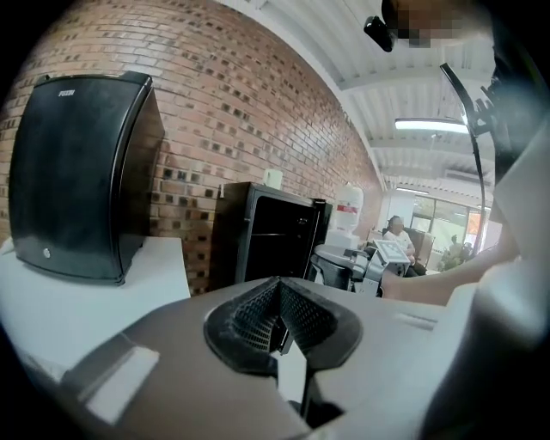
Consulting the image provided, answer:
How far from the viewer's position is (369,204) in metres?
3.072

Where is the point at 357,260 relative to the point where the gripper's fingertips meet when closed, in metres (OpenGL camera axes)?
(0.141, -0.030, -0.100)

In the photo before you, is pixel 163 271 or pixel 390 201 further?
pixel 390 201

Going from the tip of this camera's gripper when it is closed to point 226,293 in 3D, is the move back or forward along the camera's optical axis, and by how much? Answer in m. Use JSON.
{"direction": "back", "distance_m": 0.033}

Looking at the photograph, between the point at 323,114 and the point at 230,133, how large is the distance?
1041 mm

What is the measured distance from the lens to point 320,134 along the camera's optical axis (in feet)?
3.637

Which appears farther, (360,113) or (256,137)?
(360,113)

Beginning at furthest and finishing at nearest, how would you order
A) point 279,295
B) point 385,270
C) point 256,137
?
point 256,137
point 385,270
point 279,295

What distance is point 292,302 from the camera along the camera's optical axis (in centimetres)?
8.8

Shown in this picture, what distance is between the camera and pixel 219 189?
65.9 cm

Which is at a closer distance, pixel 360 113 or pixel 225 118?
pixel 225 118

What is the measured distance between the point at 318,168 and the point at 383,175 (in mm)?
4276

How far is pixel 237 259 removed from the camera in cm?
38.3

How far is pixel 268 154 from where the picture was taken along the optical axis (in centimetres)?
80.5

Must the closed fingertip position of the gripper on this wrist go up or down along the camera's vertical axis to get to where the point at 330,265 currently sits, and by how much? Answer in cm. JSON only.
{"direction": "down", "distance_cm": 4.8}

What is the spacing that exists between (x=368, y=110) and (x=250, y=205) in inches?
105.93

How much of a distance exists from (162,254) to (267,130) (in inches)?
34.44

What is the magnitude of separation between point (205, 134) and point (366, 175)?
9.772ft

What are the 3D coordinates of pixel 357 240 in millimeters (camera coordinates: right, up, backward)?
(795, -242, -1159)

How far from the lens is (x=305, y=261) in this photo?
24.13 inches

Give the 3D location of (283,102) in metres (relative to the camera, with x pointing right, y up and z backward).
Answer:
(0.046, 0.825, -0.768)

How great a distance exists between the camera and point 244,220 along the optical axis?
36.6cm

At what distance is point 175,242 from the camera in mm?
507

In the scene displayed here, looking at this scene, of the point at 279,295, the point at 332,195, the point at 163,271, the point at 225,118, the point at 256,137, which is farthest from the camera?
the point at 332,195

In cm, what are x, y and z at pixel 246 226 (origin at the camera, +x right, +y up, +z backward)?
(-8.9, -3.1, -37.2)

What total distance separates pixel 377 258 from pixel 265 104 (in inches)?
38.55

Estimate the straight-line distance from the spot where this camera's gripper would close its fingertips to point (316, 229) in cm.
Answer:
51.7
